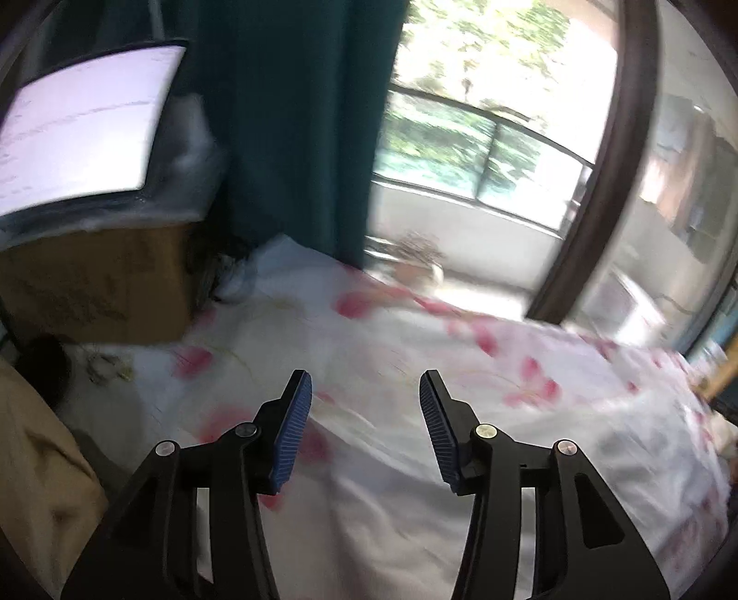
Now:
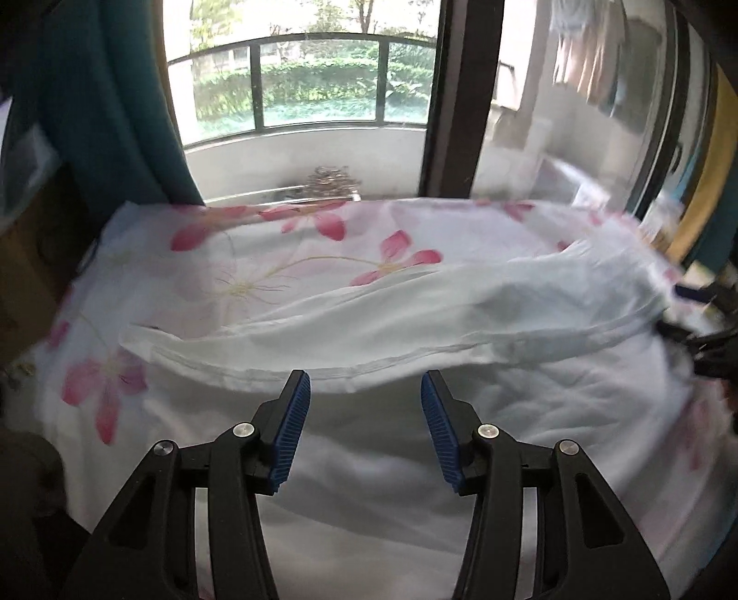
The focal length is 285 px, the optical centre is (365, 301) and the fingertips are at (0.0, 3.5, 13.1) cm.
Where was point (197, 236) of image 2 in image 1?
[366, 307]
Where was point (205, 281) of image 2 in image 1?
[377, 362]
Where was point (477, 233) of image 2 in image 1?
[582, 369]
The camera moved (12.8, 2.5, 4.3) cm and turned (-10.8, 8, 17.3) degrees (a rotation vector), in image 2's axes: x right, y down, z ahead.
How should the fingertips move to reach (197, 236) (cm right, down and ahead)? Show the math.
In image 1: (366, 307)
Lens distortion: too large to triangulate
Depth by eye ~ 25.7 cm
Right of the camera ~ -17.7 cm
Down from the camera ~ -6.9 cm
From the fingertips = (right, down, depth) - fingertips = (-17.7, -6.9, 25.7) - (0.0, 3.5, 13.1) = (-17.7, -10.4, 12.6) cm
If I closed now, would that point be between the fingertips? no
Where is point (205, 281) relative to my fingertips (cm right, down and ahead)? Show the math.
In image 1: (377, 362)
Lens distortion: too large to triangulate
Depth by eye ~ 22.0 cm
Right of the camera ~ -14.0 cm
Down from the camera ~ -1.8 cm
From the fingertips = (right, down, depth) - fingertips = (-14.0, -1.8, 22.0) - (0.0, 3.5, 13.1) = (-14.0, -5.3, 8.9) cm
If I closed now, would that point be between the fingertips? no
